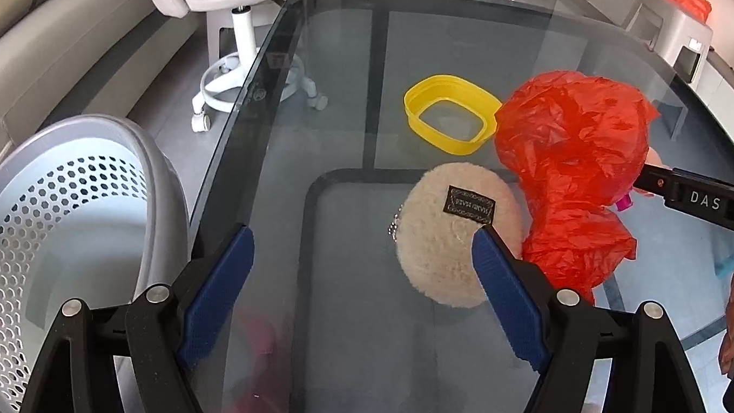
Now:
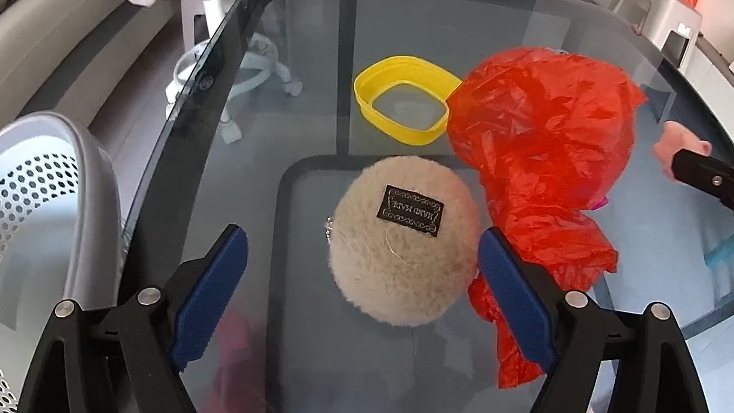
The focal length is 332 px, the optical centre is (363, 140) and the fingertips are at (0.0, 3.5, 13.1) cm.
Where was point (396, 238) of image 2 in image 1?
[461, 228]
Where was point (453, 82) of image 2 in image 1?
[490, 99]
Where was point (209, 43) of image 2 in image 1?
[250, 56]
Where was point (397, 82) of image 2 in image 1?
[440, 98]
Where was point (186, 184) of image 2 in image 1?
[243, 189]
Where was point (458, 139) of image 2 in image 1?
[503, 147]
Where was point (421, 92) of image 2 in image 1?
[460, 108]
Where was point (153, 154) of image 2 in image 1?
[213, 161]
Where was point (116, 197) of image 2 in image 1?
[183, 201]
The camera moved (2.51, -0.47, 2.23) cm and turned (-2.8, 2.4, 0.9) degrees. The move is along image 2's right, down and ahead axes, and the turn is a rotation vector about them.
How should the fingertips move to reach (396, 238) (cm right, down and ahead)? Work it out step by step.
Same point in image 1: (461, 228)
Lens distortion: too large to triangulate
Depth ≈ 11.7 cm
Right of the camera ≈ 1.2 cm
Down from the camera ≈ 3.6 cm
Offset = (right, down, depth) − fingertips = (1.2, 3.6, 11.7) − (0.0, 3.5, 13.1) = (1.2, 0.1, -1.4) cm
Would the fingertips close on that exact spot? yes
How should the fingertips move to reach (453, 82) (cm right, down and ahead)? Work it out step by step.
Same point in image 1: (490, 99)
Lens distortion: too large to triangulate
Depth ≈ 22.8 cm
Right of the camera ≈ 6.4 cm
Down from the camera ≈ -4.2 cm
Offset = (right, down, depth) − fingertips = (6.4, -4.2, 22.8) − (0.0, 3.5, 13.1) = (6.4, -7.7, 9.7) cm
Would the fingertips close on that exact spot? no
